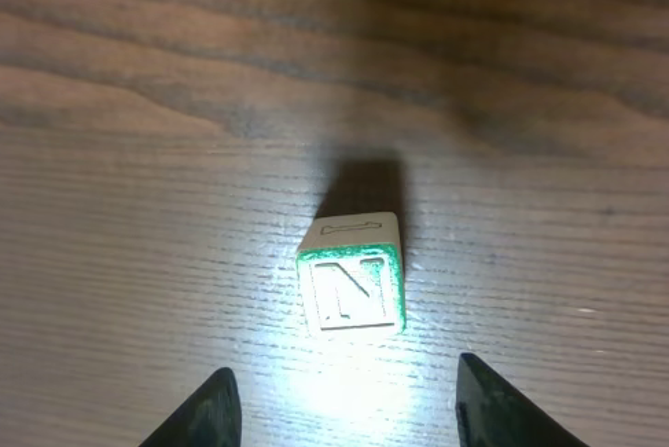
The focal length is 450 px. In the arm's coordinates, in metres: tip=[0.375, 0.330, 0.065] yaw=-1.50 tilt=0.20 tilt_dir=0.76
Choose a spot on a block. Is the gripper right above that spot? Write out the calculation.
Block: pixel (349, 262)
Where the gripper would land: (352, 316)
Offset right in the picture ≈ -0.001 m
Offset up in the picture ≈ 0.018 m
Picture right, in the arm's axes = (cos(yaw), sin(yaw)) = (cos(-1.50), sin(-1.50)) = (0.071, -0.997)
Picture up, in the arm's axes = (-sin(yaw), cos(yaw)) = (0.997, 0.071)
Move = offset right × picture right + offset up × picture up = -0.001 × (0.071, -0.997) + 0.018 × (0.997, 0.071) = (0.018, 0.002) m
New position = tip + move = (0.375, 0.330) + (0.018, 0.002) = (0.393, 0.332) m
Length of the move = √(0.018² + 0.002²) = 0.018 m
Lined up (within 0.02 m)? 0.018 < 0.02, so yes
